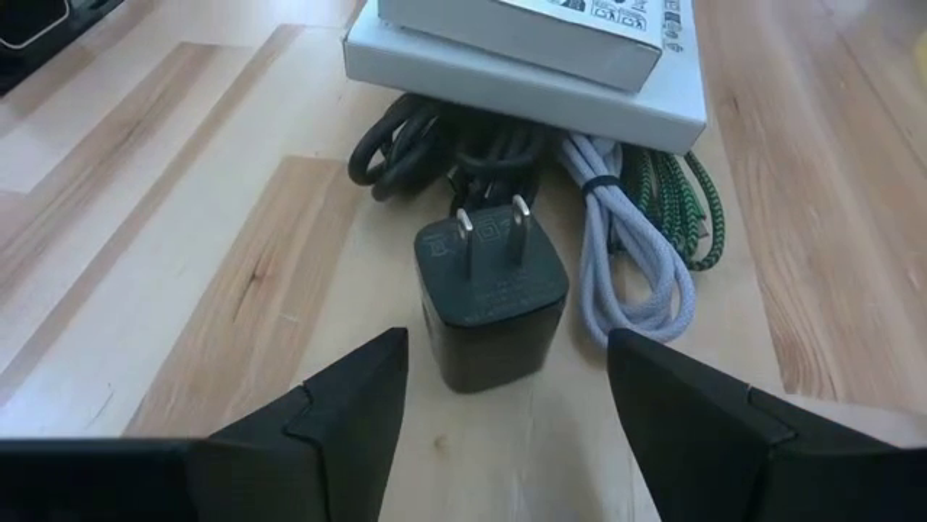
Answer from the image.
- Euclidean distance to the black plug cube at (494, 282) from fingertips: 1.5 cm
